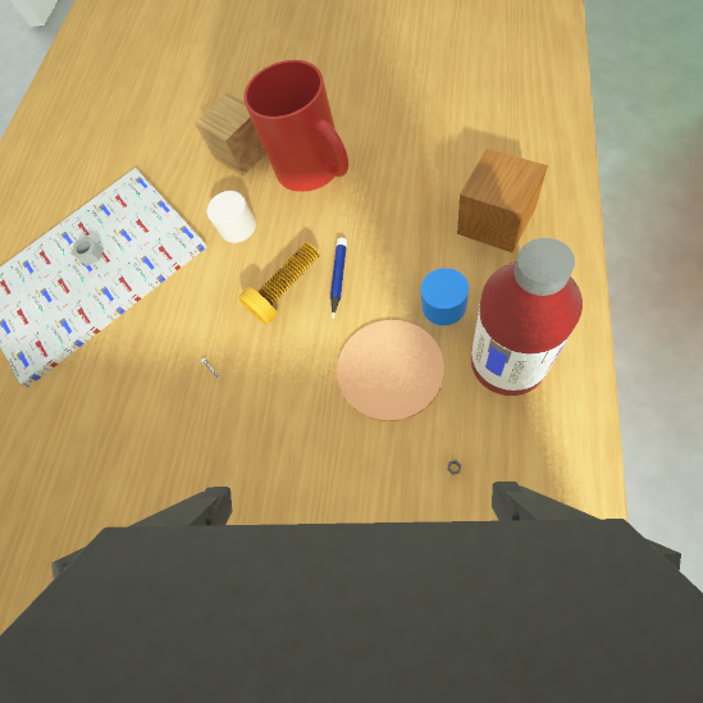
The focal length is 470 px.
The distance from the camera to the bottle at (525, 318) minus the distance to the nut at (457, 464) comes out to -9 centimetres.
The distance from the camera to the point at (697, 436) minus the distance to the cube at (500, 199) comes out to 56 centimetres.
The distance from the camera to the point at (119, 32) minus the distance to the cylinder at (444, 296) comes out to 29 centimetres.
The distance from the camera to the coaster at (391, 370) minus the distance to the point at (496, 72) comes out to -12 centimetres.
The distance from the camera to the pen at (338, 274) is 45 centimetres.
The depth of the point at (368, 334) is 42 centimetres.
